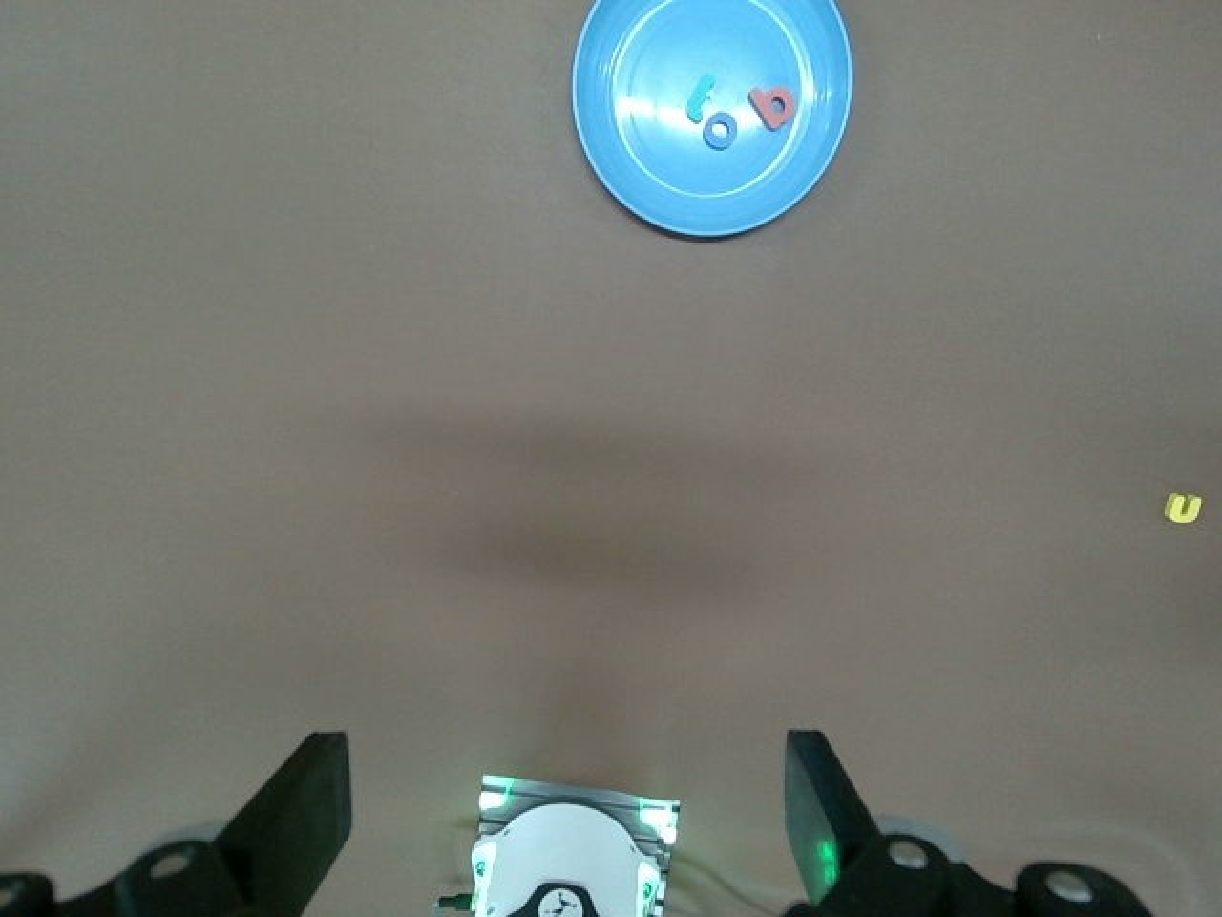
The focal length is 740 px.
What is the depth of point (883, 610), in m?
0.65
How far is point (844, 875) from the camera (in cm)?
10.6
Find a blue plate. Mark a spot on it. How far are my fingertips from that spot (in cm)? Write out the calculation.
Where the fingertips would meet: pixel (570, 746), depth ~ 16.4 cm
Blue plate: pixel (669, 71), depth ~ 52.9 cm
Ahead = object depth - fingertip depth = 52.9 - 16.4 = 36.5 cm
Right of the fingertips ~ 4.8 cm
Down from the fingertips ~ -34.7 cm
Distance = sqrt(ahead**2 + right**2 + down**2) = sqrt(36.5**2 + 4.8**2 + (-34.7)**2) = 50.6 cm
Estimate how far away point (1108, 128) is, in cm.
54.3
